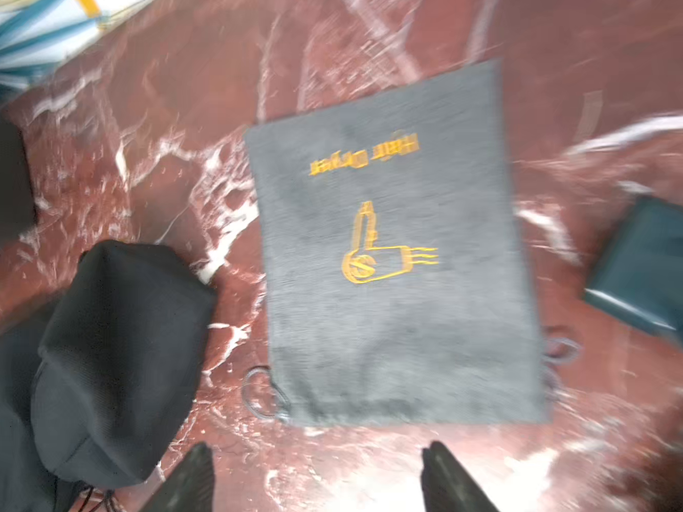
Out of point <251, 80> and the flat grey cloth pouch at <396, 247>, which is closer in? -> the flat grey cloth pouch at <396, 247>
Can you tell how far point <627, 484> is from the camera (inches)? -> approximately 9.3 inches
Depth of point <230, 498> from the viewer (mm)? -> approximately 300 millimeters
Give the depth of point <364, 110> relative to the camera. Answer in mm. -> approximately 302 millimeters
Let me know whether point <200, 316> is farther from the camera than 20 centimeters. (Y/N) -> Y
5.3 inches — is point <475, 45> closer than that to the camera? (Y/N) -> N
